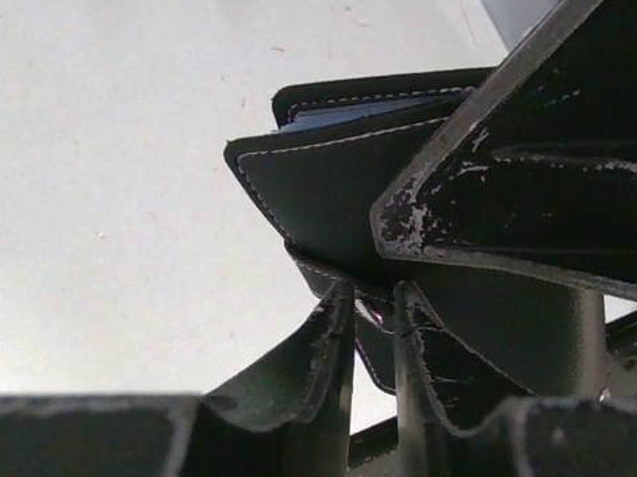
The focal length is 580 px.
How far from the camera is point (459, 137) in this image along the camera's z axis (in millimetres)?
106

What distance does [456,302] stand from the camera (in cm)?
13.2

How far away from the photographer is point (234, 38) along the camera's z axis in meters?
0.341

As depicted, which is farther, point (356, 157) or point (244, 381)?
point (356, 157)

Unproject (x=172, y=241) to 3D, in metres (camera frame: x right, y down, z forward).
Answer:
(-0.084, 0.001, 0.349)

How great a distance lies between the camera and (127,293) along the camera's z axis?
13.72 inches

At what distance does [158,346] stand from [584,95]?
0.311m

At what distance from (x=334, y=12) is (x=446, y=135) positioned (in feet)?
0.874

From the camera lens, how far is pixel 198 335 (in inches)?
14.07

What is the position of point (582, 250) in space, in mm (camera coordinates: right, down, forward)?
(49, 2, 104)

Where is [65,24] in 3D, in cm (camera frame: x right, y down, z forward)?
(-13.6, -11.6, 32.7)

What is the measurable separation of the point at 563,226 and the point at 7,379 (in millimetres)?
335

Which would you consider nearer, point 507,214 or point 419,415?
point 419,415

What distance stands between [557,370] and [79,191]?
28.6 centimetres

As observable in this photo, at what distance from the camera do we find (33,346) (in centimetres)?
34.5

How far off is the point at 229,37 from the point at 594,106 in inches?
11.22

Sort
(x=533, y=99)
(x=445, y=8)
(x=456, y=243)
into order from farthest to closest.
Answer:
(x=445, y=8) > (x=456, y=243) > (x=533, y=99)

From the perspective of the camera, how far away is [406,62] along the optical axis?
356mm

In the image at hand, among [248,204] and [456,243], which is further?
[248,204]

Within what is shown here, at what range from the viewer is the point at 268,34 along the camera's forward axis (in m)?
0.343

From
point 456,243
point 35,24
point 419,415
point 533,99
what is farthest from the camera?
point 35,24

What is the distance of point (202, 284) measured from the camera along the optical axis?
0.354 m

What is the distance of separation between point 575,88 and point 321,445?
0.216 ft
